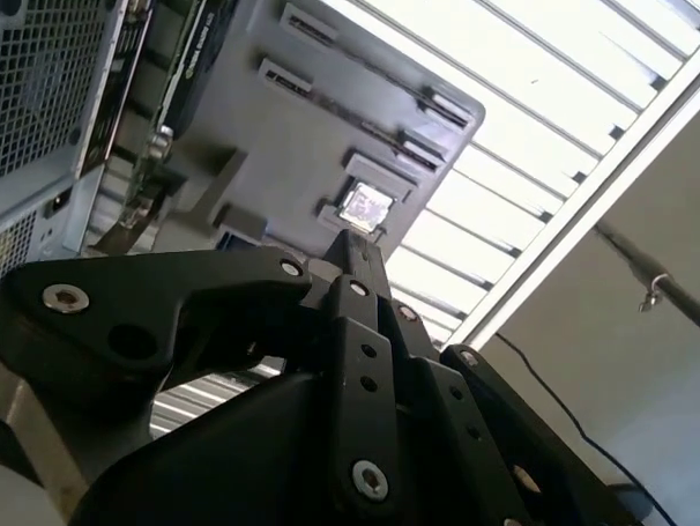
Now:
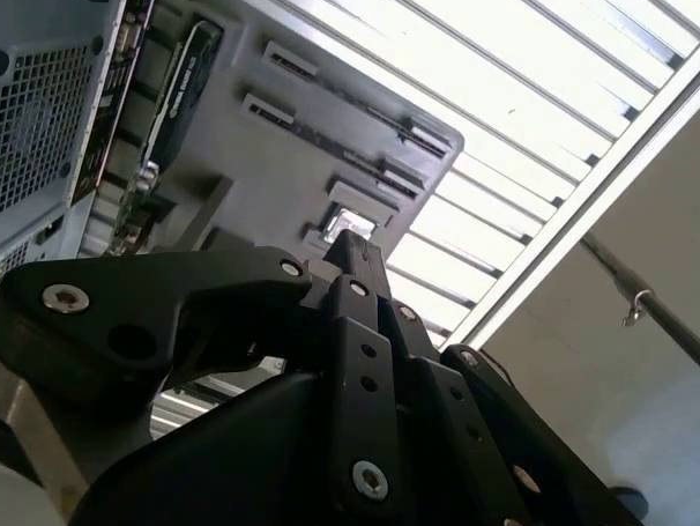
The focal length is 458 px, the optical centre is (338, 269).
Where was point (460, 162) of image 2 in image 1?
[480, 135]
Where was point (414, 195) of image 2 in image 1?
[434, 168]
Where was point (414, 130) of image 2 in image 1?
[435, 98]
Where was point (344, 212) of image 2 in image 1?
[361, 186]
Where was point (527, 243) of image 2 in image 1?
[547, 221]
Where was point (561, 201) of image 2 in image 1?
[584, 176]
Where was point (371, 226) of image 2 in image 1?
[388, 201]
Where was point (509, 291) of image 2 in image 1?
[527, 273]
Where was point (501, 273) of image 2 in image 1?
[520, 252]
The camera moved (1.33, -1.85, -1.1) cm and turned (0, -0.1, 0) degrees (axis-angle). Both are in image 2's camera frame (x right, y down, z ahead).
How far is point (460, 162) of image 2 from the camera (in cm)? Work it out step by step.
Match in image 1: (480, 135)
Lens distortion: small
Without the rotation = (480, 135) rotated by (0, 0.1, 0) degrees = (481, 135)
Shift in y = 135 - 162 = -27 px
Pixels from centre = 135 - 269 = -134 px
Depth = (focal length * move down - pixels from centre * move ahead) / shift = (458 * (-1.85) - (-134) * (-1.1)) / (-27) = (-847.3 - 147.4) / (-27) = -994.7 / (-27) = 36.8 cm
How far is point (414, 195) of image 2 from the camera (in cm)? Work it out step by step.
Match in image 1: (434, 168)
Lens distortion: small
Without the rotation = (434, 168) rotated by (0, 0.1, 0) degrees = (435, 168)
Shift in y = 168 - 195 = -27 px
Pixels from centre = 168 - 269 = -101 px
Depth = (focal length * move down - pixels from centre * move ahead) / shift = (458 * (-1.85) - (-101) * (-1.1)) / (-27) = (-847.3 - 111.1) / (-27) = -958.4 / (-27) = 35.5 cm
